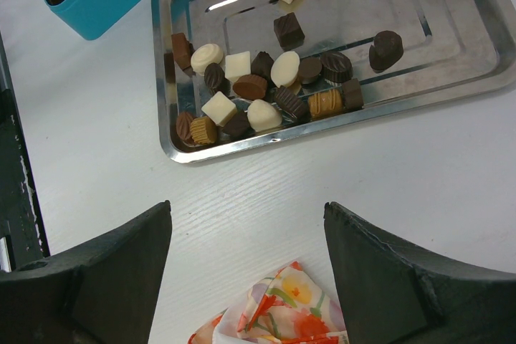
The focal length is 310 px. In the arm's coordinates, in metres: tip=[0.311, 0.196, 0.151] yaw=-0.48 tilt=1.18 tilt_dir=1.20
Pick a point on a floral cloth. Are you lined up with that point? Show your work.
Floral cloth: pixel (290, 315)
Where the gripper would land if lowered vertically: (287, 233)
Error right in the image ≈ 0.002 m
Error up in the image ≈ -0.067 m
Image right, in the arm's axes = (cos(yaw), sin(yaw)) = (cos(-0.48), sin(-0.48)) = (0.887, -0.462)
Image up, in the arm's axes = (-sin(yaw), cos(yaw)) = (0.462, 0.887)
Move = error right · image right + error up · image up = 0.002 · (0.887, -0.462) + (-0.067) · (0.462, 0.887) = (-0.029, -0.060) m
Target = tip + move = (0.311, 0.196) + (-0.029, -0.060) = (0.282, 0.136) m
Distance to move = √((-0.029)² + (-0.060)²) = 0.067 m
Lined up (within 0.02 m)? 0.067 ≥ 0.02, so no
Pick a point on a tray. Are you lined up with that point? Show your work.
Tray: pixel (467, 46)
Where the gripper would land if lowered vertically: (287, 233)
Error right in the image ≈ 0.172 m
Error up in the image ≈ 0.165 m
Image right, in the arm's axes = (cos(yaw), sin(yaw)) = (cos(-0.48), sin(-0.48)) = (0.887, -0.462)
Image up, in the arm's axes = (-sin(yaw), cos(yaw)) = (0.462, 0.887)
Move = error right · image right + error up · image up = 0.172 · (0.887, -0.462) + 0.165 · (0.462, 0.887) = (0.229, 0.067) m
Target = tip + move = (0.311, 0.196) + (0.229, 0.067) = (0.540, 0.263) m
Distance to move = √(0.229² + 0.067²) = 0.239 m
Lined up (within 0.02 m)? 0.239 ≥ 0.02, so no
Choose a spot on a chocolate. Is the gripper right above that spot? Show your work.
Chocolate: pixel (335, 61)
Where the gripper would land if lowered vertically: (287, 233)
Error right in the image ≈ 0.054 m
Error up in the image ≈ 0.161 m
Image right, in the arm's axes = (cos(yaw), sin(yaw)) = (cos(-0.48), sin(-0.48)) = (0.887, -0.462)
Image up, in the arm's axes = (-sin(yaw), cos(yaw)) = (0.462, 0.887)
Move = error right · image right + error up · image up = 0.054 · (0.887, -0.462) + 0.161 · (0.462, 0.887) = (0.122, 0.118) m
Target = tip + move = (0.311, 0.196) + (0.122, 0.118) = (0.433, 0.314) m
Distance to move = √(0.122² + 0.118²) = 0.170 m
Lined up (within 0.02 m)? 0.170 ≥ 0.02, so no
